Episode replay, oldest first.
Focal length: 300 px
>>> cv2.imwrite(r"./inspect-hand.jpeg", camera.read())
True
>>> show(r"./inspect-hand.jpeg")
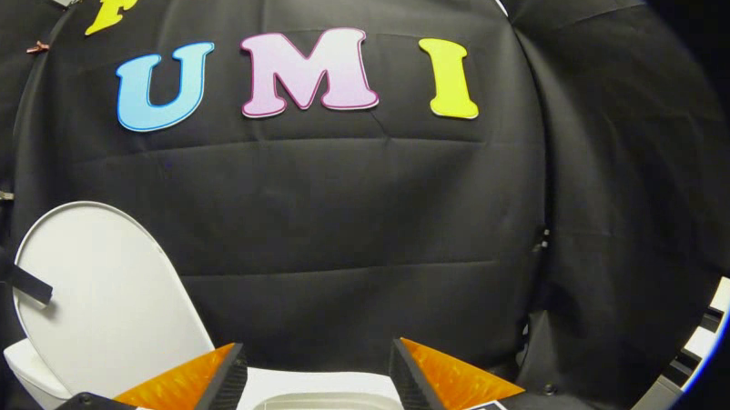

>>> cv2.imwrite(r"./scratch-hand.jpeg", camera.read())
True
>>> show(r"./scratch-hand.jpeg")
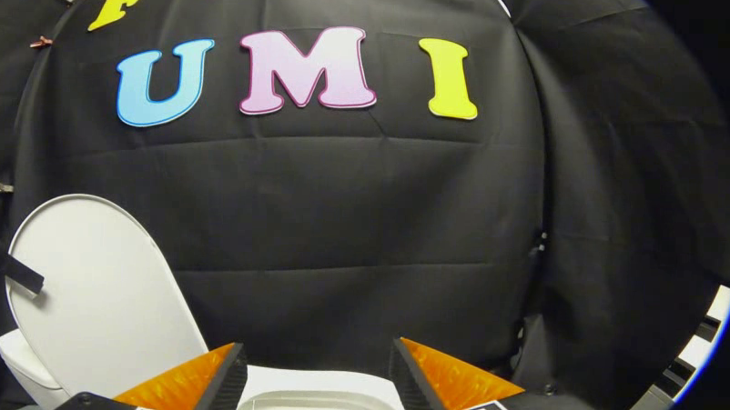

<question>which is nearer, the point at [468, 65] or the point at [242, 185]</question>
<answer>The point at [242, 185].</answer>
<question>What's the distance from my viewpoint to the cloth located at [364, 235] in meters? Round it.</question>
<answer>0.76 meters.</answer>
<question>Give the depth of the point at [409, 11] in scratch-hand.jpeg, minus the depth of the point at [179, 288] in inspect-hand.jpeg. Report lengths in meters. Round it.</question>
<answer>0.27 meters.</answer>
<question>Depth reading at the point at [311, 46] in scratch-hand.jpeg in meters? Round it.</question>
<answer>0.72 meters.</answer>
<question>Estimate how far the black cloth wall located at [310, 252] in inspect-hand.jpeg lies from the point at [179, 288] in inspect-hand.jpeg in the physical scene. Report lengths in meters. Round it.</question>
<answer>0.34 meters.</answer>
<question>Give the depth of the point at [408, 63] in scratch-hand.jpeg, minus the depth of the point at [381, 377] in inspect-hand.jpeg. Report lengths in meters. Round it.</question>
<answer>0.29 meters.</answer>
